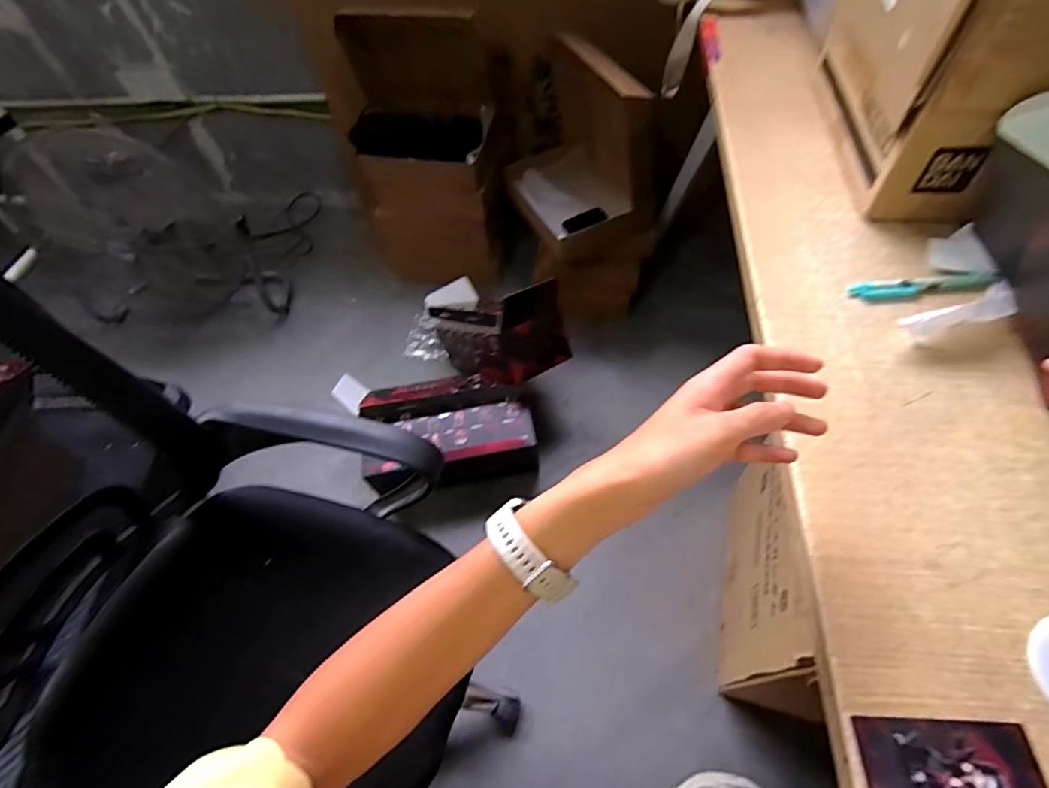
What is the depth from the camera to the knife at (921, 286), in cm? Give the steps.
Opposite edges: (847, 295), (997, 280)
Physical size across the view ≈ 15.1 cm
Apparent size = sqrt((997 - 847)^2 + (295 - 280)^2) = 151 px
Focal length ≈ 510 px
Distance from the camera = focal length * physical size / apparent size = 510 * 15.1 / 151 = 51.0 cm
